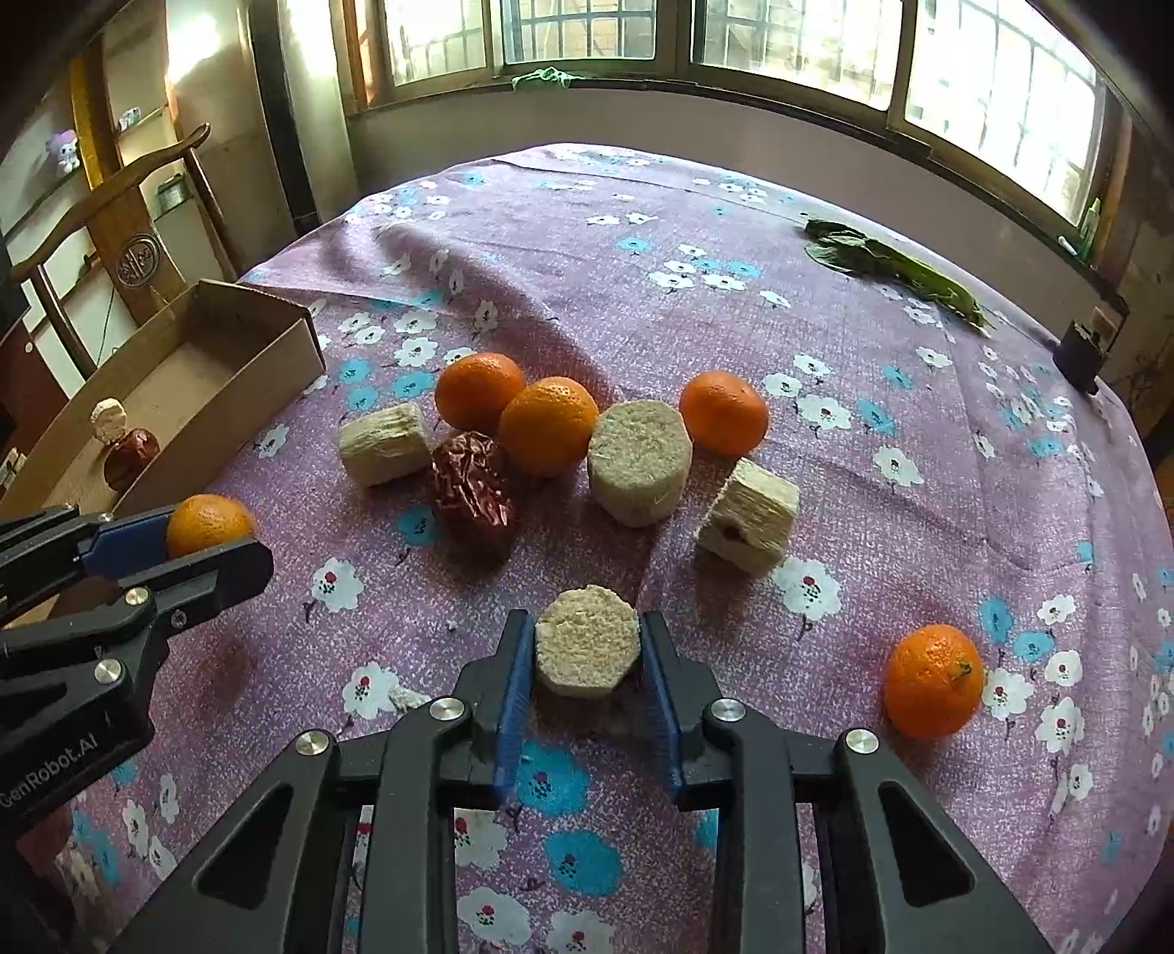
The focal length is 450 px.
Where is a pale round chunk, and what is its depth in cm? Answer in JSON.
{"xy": [585, 650], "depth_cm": 11.2}
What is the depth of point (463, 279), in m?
0.229
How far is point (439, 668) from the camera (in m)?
0.124
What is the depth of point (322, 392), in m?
0.201
